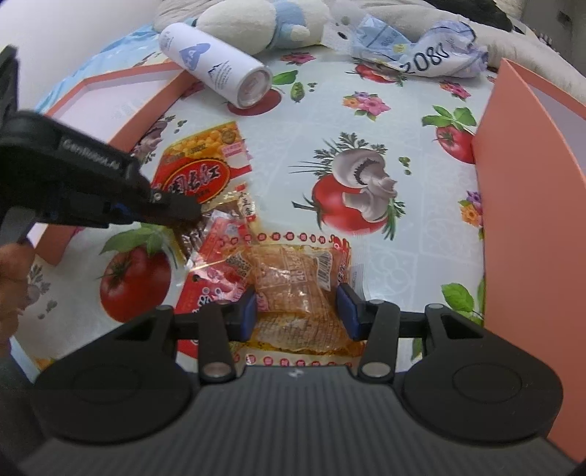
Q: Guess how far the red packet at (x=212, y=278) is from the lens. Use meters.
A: 0.149 m.
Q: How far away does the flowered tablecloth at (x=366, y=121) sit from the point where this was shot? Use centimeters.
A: 28.3 cm.
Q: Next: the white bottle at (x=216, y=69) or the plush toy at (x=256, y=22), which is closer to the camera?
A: The white bottle.
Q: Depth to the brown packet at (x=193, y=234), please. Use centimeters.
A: 18.3 cm.
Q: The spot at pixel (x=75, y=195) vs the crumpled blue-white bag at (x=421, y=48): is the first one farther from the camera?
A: No.
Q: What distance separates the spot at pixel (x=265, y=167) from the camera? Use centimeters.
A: 24.7 cm.
